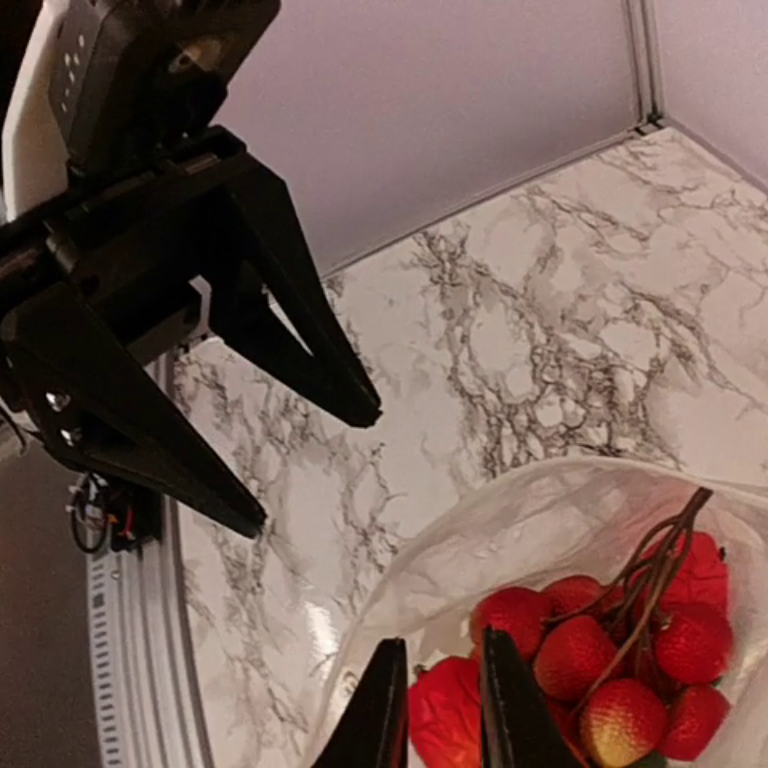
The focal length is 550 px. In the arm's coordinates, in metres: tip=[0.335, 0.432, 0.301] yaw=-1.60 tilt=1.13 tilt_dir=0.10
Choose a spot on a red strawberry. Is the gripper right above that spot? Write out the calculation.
Red strawberry: pixel (701, 708)
Spot straight below the gripper: (552, 715)
Error right in the picture ≈ 0.074 m
Error up in the picture ≈ -0.013 m
Picture right, in the arm's axes = (cos(yaw), sin(yaw)) = (cos(-1.60), sin(-1.60)) = (-0.029, -1.000)
Picture up, in the arm's axes = (-sin(yaw), cos(yaw)) = (1.000, -0.029)
Move = error right · picture right + error up · picture up = 0.074 · (-0.029, -1.000) + (-0.013) · (1.000, -0.029) = (-0.015, -0.074) m
New position = tip + move = (0.335, 0.432) + (-0.015, -0.074) = (0.320, 0.358) m
Length of the move = √((-0.015)² + (-0.074)²) = 0.076 m
Lined up (within 0.02 m)? 0.076 ≥ 0.02, so no
